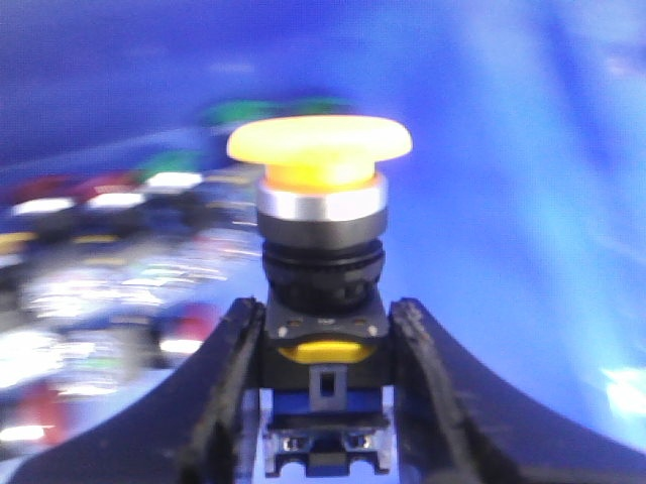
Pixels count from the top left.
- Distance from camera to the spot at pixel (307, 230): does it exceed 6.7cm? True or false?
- true
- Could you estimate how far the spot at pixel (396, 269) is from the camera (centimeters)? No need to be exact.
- I'd say 29cm.
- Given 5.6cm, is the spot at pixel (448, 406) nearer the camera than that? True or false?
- false
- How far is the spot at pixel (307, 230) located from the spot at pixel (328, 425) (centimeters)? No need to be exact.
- Looks like 4cm.
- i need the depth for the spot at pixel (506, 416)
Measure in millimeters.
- Maybe 71mm.
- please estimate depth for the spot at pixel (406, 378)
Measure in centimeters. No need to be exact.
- Roughly 10cm from the viewpoint.
